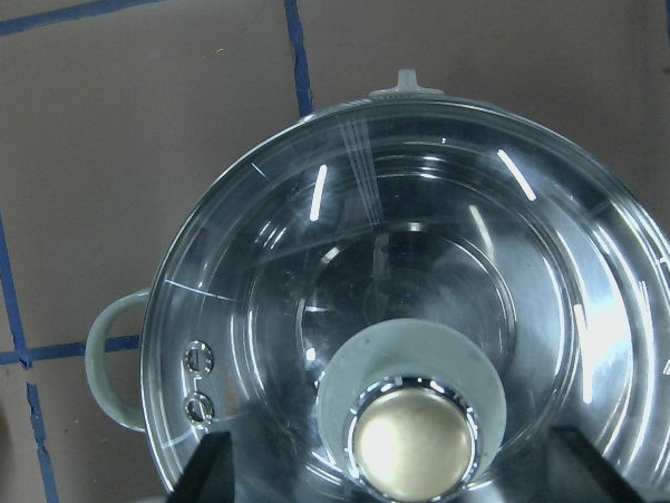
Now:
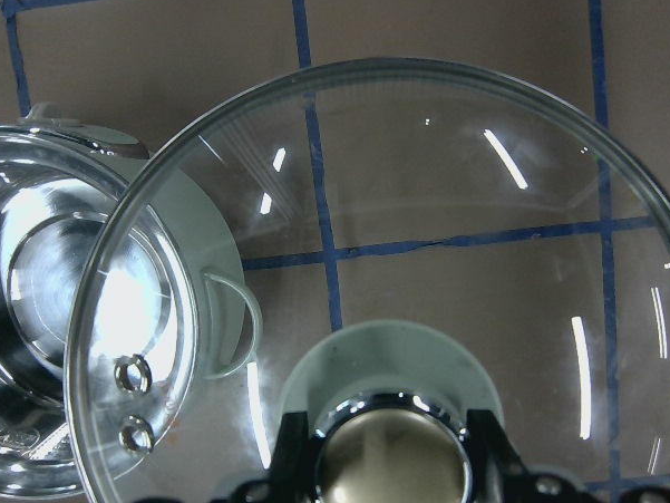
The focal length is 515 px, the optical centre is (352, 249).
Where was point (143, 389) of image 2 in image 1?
moved
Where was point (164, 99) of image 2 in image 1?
[485, 72]
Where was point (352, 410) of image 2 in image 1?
moved
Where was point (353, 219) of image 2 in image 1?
out of view
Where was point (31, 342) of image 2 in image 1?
hidden
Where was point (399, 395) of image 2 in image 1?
moved
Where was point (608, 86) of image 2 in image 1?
out of view
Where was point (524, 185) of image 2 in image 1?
out of view
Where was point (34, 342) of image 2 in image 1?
hidden
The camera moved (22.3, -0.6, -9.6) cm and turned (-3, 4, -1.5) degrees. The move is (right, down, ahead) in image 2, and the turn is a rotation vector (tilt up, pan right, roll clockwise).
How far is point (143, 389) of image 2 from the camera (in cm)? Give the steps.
Same point in image 1: it moved, so can't triangulate
Depth ≈ 21.5 cm
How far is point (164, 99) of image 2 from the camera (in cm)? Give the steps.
Same point in image 1: (485, 72)
Lens distortion: small
Without the rotation = (485, 72) rotated by (3, -4, 1.5) degrees = (454, 47)
Disparity in x = 454 − 164 = 290 px
Pixels from centre = 454 − 352 = 102 px
Depth = (focal length × move right − pixels from centre × move ahead) ÷ disparity = (515 × 22.3 − 102 × (-9.6)) ÷ 290 = (11484.5 − (-979.2)) ÷ 290 = 12463.7 ÷ 290 = 43.0 cm
